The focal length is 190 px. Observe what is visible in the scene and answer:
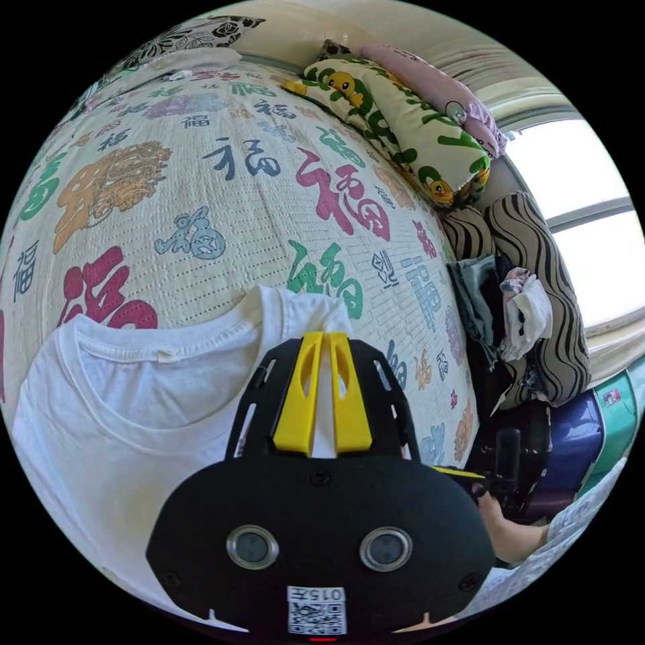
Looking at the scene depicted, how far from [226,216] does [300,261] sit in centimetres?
9.4

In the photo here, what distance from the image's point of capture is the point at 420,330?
0.32m

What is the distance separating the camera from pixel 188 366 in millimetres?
122

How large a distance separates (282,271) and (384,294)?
0.519ft

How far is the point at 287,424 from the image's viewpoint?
67mm

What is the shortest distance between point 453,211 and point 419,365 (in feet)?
2.60

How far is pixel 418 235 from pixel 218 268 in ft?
1.57

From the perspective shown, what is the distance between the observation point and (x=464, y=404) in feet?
1.37

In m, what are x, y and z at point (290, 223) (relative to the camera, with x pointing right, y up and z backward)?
(-0.040, 0.125, -0.199)

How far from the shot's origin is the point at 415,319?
310 mm

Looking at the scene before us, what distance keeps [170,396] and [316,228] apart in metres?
0.24

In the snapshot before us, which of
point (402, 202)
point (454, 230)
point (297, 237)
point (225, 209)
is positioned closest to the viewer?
point (225, 209)

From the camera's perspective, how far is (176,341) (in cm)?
11.9

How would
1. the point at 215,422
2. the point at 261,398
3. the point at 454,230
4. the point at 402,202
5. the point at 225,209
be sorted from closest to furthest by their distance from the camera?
the point at 261,398, the point at 215,422, the point at 225,209, the point at 402,202, the point at 454,230

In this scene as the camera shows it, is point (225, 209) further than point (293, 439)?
Yes

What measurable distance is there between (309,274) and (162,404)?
18.4cm

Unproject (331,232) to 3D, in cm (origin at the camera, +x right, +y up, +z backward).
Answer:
(0.9, 13.0, -23.3)

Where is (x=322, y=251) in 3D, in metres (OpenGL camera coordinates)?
(-0.003, 0.094, -0.216)

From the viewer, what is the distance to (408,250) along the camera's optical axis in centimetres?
35.9

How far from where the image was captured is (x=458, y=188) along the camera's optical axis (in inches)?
17.54

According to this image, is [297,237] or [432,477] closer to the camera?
[432,477]

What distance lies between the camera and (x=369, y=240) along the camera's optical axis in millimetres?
279

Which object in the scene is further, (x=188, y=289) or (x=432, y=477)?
(x=188, y=289)
